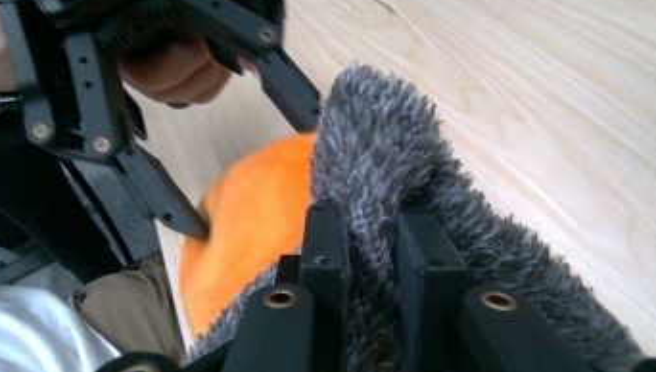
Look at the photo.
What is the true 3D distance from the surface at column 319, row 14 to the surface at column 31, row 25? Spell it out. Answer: Thirty-one centimetres
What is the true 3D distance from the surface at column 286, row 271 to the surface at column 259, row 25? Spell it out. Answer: Eleven centimetres
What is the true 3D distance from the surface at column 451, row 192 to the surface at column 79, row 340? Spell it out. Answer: Thirty-three centimetres
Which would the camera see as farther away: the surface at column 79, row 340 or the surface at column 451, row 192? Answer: The surface at column 79, row 340
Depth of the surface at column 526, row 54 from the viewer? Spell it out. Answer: Thirty-two centimetres
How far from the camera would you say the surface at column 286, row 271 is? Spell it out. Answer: Eight centimetres
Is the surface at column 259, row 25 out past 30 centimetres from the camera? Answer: Nope
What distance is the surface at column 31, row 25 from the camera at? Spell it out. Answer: Sixteen centimetres
